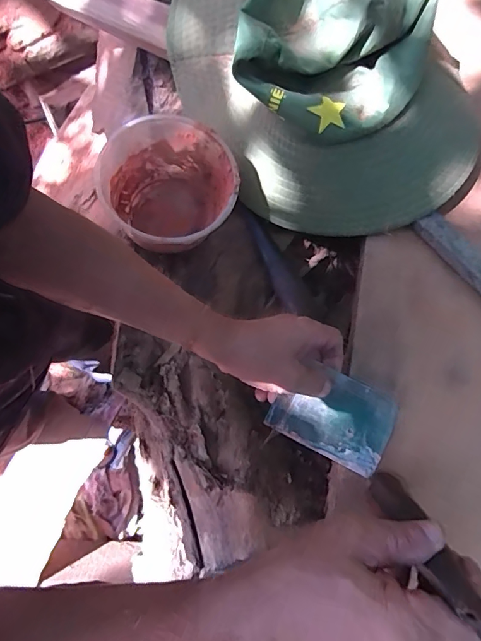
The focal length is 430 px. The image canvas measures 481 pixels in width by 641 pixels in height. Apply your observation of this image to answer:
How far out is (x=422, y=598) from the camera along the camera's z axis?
24.8cm

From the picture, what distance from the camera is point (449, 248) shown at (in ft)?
1.416

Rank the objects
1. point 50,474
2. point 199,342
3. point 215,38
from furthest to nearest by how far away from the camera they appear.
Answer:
point 50,474 > point 215,38 > point 199,342

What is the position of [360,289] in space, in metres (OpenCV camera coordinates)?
(0.122, -0.033, 0.448)

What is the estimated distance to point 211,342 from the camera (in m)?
0.378

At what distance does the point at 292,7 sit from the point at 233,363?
333 mm

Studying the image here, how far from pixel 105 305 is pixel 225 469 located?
247 millimetres

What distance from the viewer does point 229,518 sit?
19.96 inches

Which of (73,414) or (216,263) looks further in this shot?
(73,414)

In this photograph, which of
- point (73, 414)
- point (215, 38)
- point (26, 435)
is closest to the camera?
point (215, 38)

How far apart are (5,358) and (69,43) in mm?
1234

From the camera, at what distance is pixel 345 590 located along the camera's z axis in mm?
252

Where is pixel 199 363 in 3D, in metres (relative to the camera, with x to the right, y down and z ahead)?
(-0.049, 0.049, 0.508)

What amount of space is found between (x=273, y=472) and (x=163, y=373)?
0.171 metres

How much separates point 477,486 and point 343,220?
0.283 m

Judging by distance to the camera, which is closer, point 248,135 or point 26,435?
point 248,135

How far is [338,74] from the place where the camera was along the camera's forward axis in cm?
39.8

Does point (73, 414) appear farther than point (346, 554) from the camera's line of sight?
Yes

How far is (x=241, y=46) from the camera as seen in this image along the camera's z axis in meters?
0.351

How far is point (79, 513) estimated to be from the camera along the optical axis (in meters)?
1.175

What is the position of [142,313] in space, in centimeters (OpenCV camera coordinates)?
(-8.6, -0.7, 37.4)

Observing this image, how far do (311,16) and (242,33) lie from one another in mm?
93

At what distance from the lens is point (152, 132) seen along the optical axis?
0.447 m
